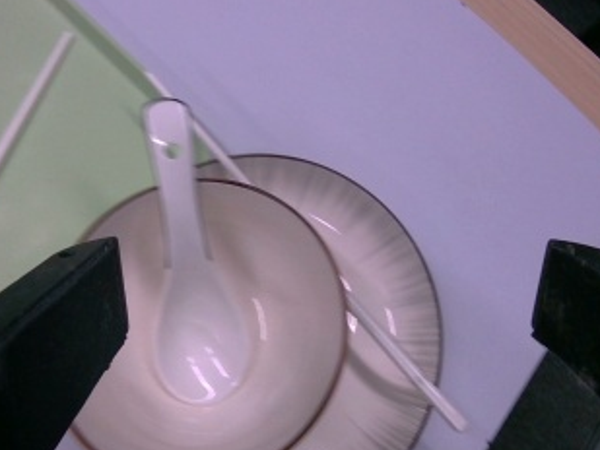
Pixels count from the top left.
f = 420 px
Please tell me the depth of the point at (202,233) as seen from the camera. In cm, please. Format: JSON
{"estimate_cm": 18.1}

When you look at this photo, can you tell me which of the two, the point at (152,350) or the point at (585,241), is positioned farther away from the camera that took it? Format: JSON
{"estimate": "point at (585,241)"}

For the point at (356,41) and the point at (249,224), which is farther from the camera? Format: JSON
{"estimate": "point at (356,41)"}

